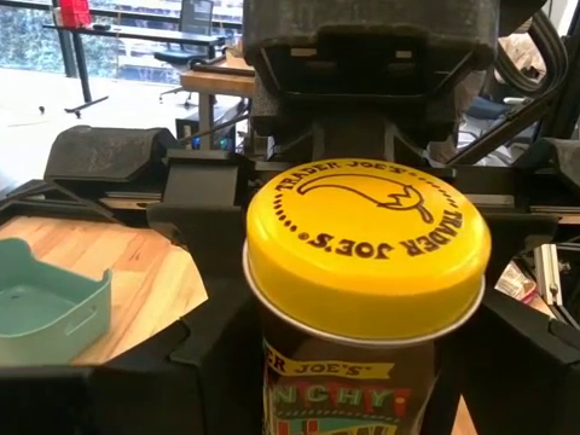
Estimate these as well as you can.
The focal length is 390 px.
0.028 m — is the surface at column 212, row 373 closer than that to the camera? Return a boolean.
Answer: false
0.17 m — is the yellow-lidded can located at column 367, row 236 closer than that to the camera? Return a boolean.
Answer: true
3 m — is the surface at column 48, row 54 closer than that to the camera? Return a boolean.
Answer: false
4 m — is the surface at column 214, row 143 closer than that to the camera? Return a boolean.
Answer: true
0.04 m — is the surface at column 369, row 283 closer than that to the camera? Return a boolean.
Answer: false
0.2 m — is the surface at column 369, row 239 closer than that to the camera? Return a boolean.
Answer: true
